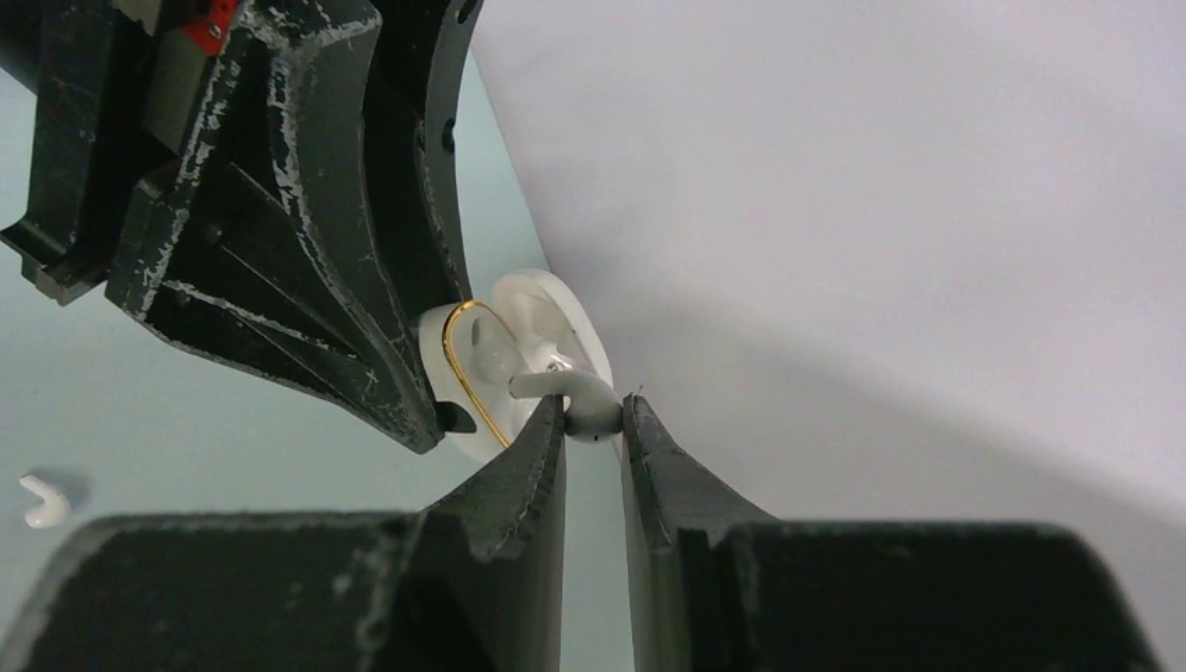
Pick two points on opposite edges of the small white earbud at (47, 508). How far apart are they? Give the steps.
Real size: about 2.6 cm
Edge pixels: (43, 480), (50, 526)
Size in pixels = sqrt((50 - 43)^2 + (526 - 480)^2) = 47 px
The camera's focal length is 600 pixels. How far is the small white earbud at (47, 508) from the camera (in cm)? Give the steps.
Distance from the camera = focal length * real size / size in pixels = 600 * 2.6 / 47 = 33.2 cm
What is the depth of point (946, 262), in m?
0.50
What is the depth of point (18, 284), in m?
0.35
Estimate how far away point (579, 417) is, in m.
0.14
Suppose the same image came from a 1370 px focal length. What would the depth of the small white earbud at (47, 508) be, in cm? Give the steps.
Distance from the camera = focal length * real size / size in pixels = 1370 * 2.6 / 47 = 75.8 cm
